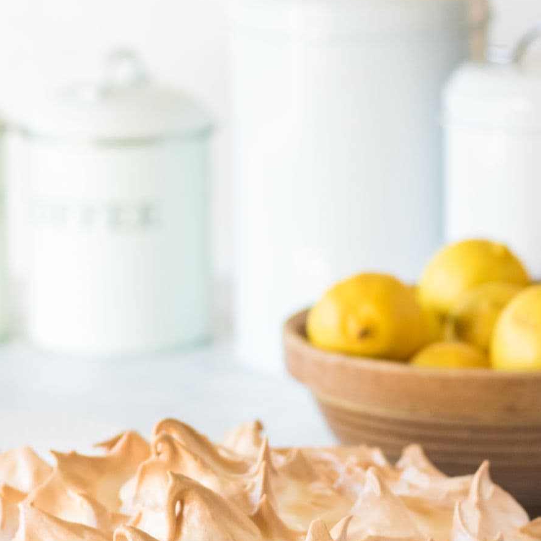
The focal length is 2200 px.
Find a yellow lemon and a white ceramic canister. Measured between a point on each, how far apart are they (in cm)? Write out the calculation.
Yellow lemon: pixel (368, 318), depth ≈ 111.1 cm
White ceramic canister: pixel (340, 126), depth ≈ 137.1 cm
Difference across the image ≈ 12.8 cm
Depth difference = 137.1 - 111.1 = 26.0 cm
Straight-line distance = sqrt(difference across the image^2 + depth difference^2) = sqrt(12.8^2 + 26.0^2) = 29.0 cm
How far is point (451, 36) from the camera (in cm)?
138.1
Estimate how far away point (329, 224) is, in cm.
138.9
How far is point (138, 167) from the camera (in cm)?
143.8
